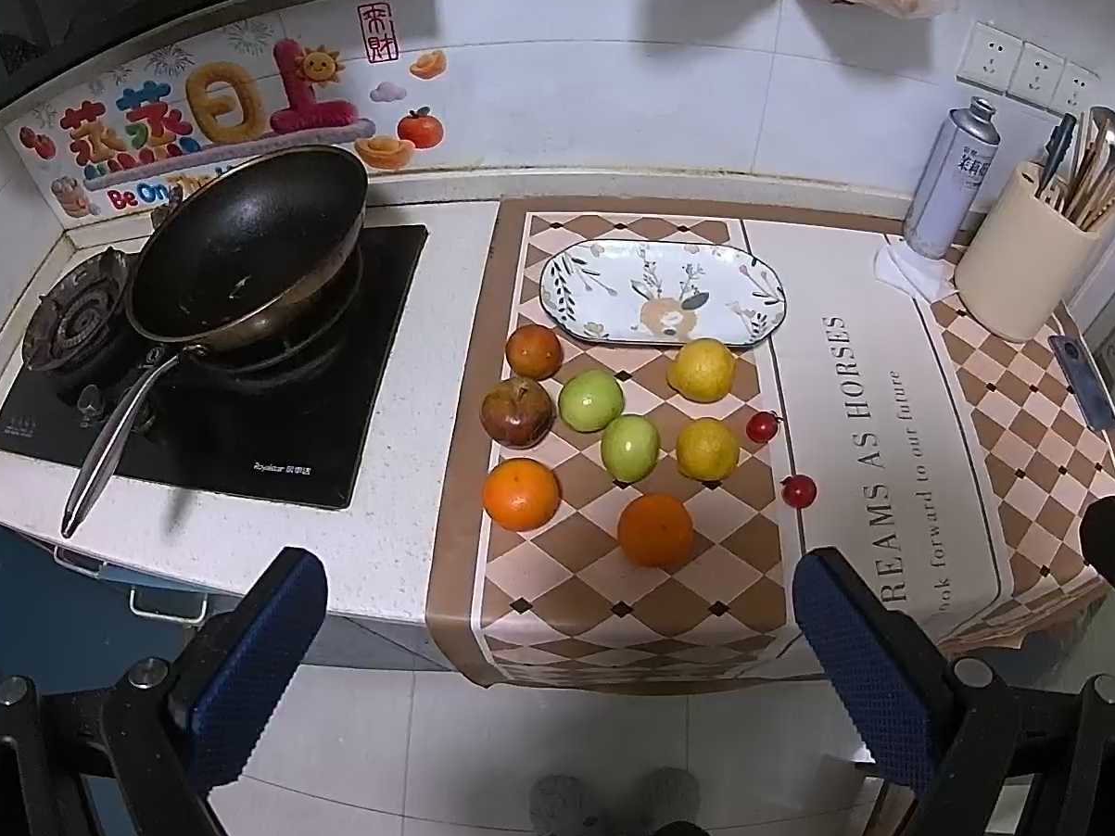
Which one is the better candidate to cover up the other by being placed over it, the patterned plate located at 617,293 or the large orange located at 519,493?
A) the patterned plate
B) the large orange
A
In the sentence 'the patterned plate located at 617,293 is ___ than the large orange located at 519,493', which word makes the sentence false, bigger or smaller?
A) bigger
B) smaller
B
